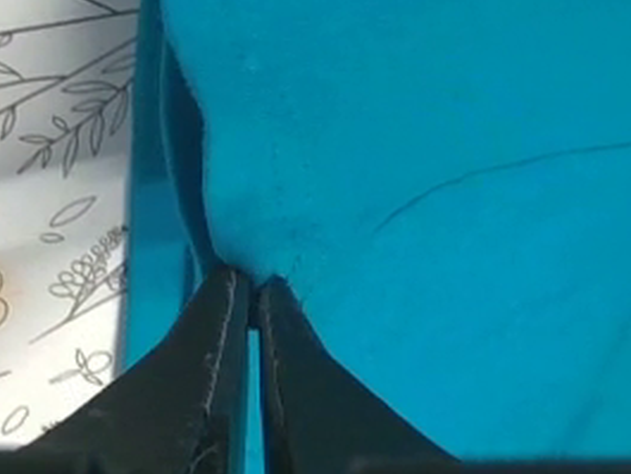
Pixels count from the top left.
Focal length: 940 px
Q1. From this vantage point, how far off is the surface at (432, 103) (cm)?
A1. 19.7 centimetres

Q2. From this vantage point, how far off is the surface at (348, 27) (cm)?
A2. 17.1 centimetres

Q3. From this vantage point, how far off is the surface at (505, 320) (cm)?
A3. 27.1 centimetres

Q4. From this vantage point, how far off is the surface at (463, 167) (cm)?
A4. 21.8 centimetres

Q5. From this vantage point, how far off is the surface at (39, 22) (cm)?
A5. 14.3 centimetres

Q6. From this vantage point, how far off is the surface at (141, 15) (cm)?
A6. 15.0 centimetres

